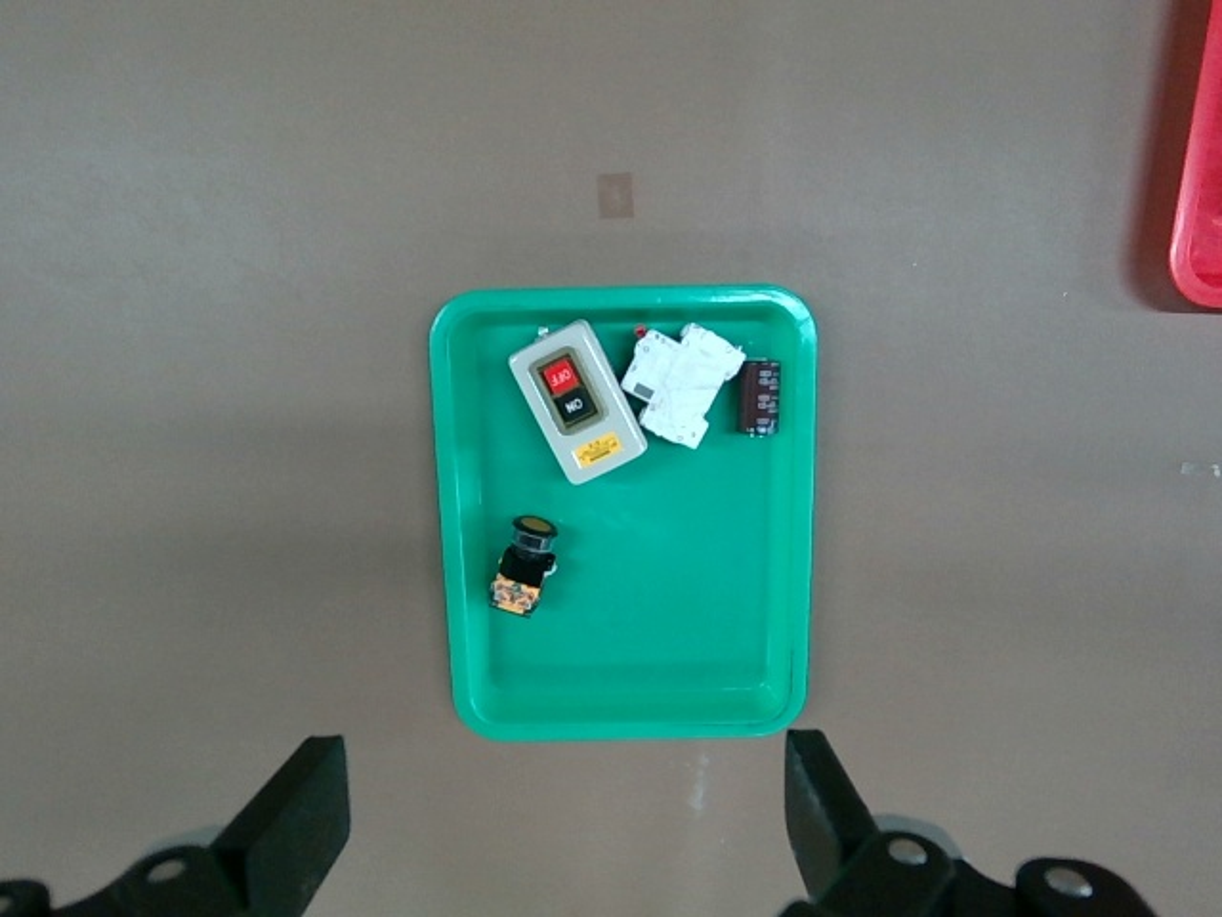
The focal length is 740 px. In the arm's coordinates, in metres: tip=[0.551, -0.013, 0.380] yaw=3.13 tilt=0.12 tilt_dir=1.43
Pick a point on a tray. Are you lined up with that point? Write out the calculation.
Tray: pixel (669, 631)
Going straight down, the gripper lands at: (609, 456)
Gap right in the picture ≈ 0.043 m
Gap up in the picture ≈ -0.148 m
Picture right, in the arm's axes = (cos(yaw), sin(yaw)) = (cos(3.13), sin(3.13)) = (-1.000, 0.012)
Picture up, in the arm's axes = (-sin(yaw), cos(yaw)) = (-0.012, -1.000)
Move = gap right × picture right + gap up × picture up = 0.043 × (-1.000, 0.012) + (-0.148) × (-0.012, -1.000) = (-0.041, 0.149) m
New position = tip + move = (0.551, -0.013) + (-0.041, 0.149) = (0.510, 0.136) m
Length of the move = √((-0.041)² + 0.149²) = 0.155 m
Lined up (within 0.02 m)? 0.155 ≥ 0.02, so no
